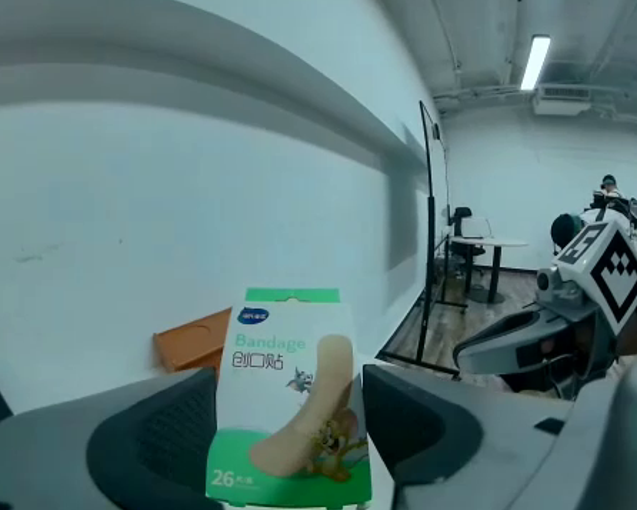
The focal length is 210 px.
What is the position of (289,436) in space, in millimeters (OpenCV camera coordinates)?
(-10, 77, 74)

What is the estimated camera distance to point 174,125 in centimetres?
42.6

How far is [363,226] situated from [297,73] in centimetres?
87.9

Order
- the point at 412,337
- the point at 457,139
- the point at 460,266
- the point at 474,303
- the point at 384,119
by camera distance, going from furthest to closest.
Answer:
1. the point at 457,139
2. the point at 460,266
3. the point at 474,303
4. the point at 412,337
5. the point at 384,119

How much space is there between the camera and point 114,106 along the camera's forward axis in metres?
0.303

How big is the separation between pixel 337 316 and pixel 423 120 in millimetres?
1682

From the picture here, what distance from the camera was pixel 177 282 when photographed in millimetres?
459

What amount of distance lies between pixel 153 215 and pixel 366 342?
4.844ft

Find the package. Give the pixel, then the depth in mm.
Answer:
(289, 395), 84 mm

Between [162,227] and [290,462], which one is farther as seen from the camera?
[162,227]

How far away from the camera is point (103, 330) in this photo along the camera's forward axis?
0.314m

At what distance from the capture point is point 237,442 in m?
0.070

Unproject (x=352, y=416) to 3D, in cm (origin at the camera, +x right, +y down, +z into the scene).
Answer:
(1.7, 7.2, 8.3)

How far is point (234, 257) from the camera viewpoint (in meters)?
0.593

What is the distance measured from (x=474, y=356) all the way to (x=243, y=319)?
0.199 meters

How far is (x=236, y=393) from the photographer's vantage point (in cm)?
8.1

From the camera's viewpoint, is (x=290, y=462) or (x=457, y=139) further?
(x=457, y=139)

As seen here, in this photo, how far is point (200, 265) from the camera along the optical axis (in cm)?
50.8
